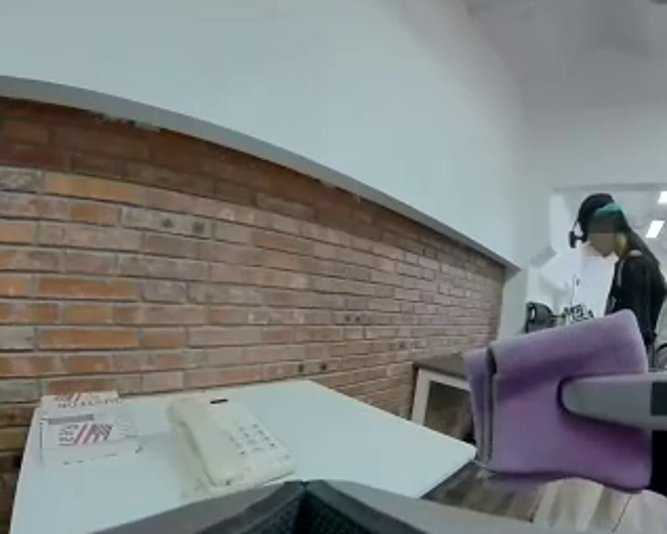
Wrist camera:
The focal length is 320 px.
What's the camera depth reading for the spot at (562, 450) (m)? Answer in JSON.
Answer: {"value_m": 0.172}
What's the camera depth reading for the spot at (497, 240) (m)? Answer in JSON.
Answer: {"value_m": 2.041}
What's the camera depth reading for the spot at (203, 490) (m)? Answer in JSON.
Answer: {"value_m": 0.348}
What's the camera depth reading for the spot at (405, 190) (m)? Answer in JSON.
Answer: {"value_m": 1.248}
What's the camera depth reading for the spot at (76, 497) (m)? Answer in JSON.
Answer: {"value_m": 0.271}
What's the camera depth reading for the spot at (148, 301) (m)? Answer in JSON.
Answer: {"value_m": 0.706}
How far do you reckon the spot at (148, 301) is from the spot at (76, 497) (m)? Answer in JSON.
Answer: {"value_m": 0.502}
